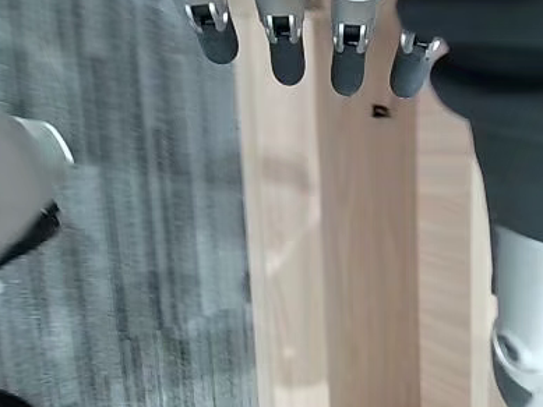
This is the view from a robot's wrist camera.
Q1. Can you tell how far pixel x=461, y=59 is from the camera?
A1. The estimated depth of pixel x=461, y=59 from the camera is 6.5 centimetres.

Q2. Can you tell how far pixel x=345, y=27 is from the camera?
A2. The estimated depth of pixel x=345, y=27 from the camera is 15.9 centimetres.

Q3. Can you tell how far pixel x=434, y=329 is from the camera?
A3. The estimated depth of pixel x=434, y=329 from the camera is 83.6 centimetres.

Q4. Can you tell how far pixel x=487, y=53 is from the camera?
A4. The estimated depth of pixel x=487, y=53 from the camera is 6.0 centimetres.

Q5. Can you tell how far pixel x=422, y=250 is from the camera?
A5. The estimated depth of pixel x=422, y=250 from the camera is 83.5 centimetres.

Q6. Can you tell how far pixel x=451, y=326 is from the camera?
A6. The estimated depth of pixel x=451, y=326 from the camera is 80.2 centimetres.

